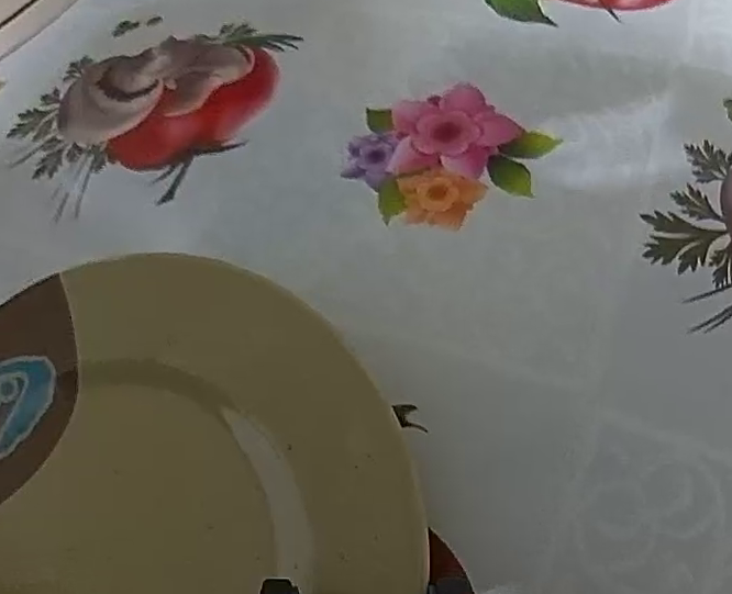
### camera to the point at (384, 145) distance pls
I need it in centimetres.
The camera sees the point at (384, 145) at a depth of 20.1 centimetres.

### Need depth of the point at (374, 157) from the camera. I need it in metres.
From where the picture was taken, the point at (374, 157) is about 0.199 metres away.

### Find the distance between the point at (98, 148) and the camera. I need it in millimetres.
Relative to the camera, the point at (98, 148) sits at a depth of 232 millimetres.

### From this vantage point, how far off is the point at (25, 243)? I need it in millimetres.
The distance from the camera to the point at (25, 243) is 218 millimetres.

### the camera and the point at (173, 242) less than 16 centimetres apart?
No

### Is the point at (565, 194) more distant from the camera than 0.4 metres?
No

